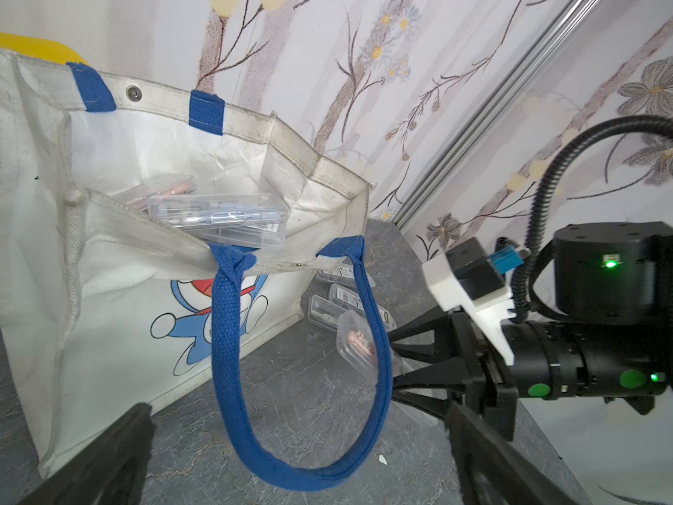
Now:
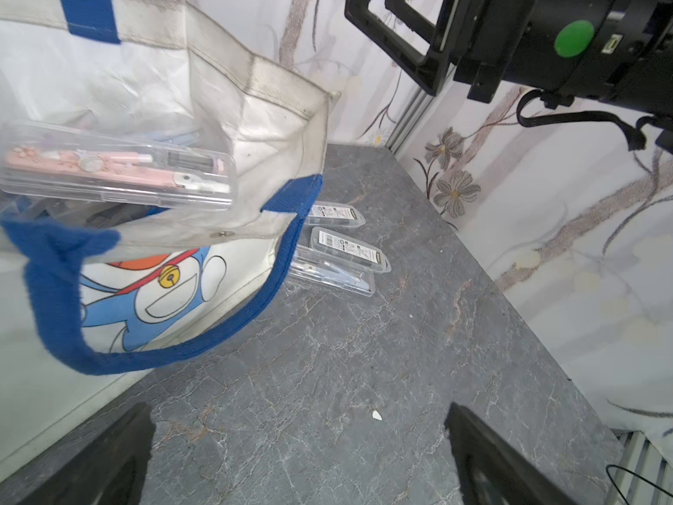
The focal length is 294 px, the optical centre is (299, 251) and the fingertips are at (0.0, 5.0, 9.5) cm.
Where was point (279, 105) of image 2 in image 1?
[330, 188]
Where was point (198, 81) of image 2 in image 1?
[271, 165]
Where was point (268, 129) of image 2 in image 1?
[318, 203]
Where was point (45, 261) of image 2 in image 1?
[228, 270]
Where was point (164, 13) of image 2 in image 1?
[259, 122]
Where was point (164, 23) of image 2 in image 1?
[258, 127]
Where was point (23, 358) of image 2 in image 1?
[134, 350]
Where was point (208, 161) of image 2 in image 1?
[284, 219]
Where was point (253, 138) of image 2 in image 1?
[306, 208]
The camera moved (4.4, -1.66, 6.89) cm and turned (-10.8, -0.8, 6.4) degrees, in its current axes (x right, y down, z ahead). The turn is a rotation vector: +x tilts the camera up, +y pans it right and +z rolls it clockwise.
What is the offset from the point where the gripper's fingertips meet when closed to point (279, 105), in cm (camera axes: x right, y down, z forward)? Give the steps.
Same point in image 1: (330, 188)
Lens distortion: small
Corrected for the turn = (330, 188) rotated by (10.8, 0.8, -6.4) degrees = (325, 123)
Shift in x = 325 - 279 = 46 px
Pixels from centre = 325 - 299 = 26 px
Depth = (focal length · move right - pixels from centre · move ahead) / shift = (294 · 4.4 - 26 · 6.89) / 46 = (1293.6 - 179.14) / 46 = 1114.46 / 46 = 24.2 cm
Right of the camera ≈ -1.7 cm
Down from the camera ≈ -11.2 cm
From the fingertips = (right, down, depth) - fingertips = (-1.7, -11.2, 24.2) - (0.0, 5.0, 9.5) = (-1.7, -16.2, 14.7) cm
Is that point where the fingertips would close? no
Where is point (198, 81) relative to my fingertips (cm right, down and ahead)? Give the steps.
Same point in image 1: (271, 165)
Lens distortion: small
Corrected for the turn = (271, 165) rotated by (10.8, 0.8, -6.4) degrees = (260, 105)
Shift in x = 260 - 198 = 62 px
Pixels from centre = 260 - 299 = -39 px
Depth = (focal length · move right - pixels from centre · move ahead) / shift = (294 · 4.4 - (-39) · 6.89) / 62 = (1293.6 - (-268.71)) / 62 = 1562.31 / 62 = 25.2 cm
Right of the camera ≈ -8.7 cm
Down from the camera ≈ -13.6 cm
From the fingertips = (right, down, depth) - fingertips = (-8.7, -13.6, 25.2) - (0.0, 5.0, 9.5) = (-8.7, -18.6, 15.7) cm
Is that point where the fingertips would close? no
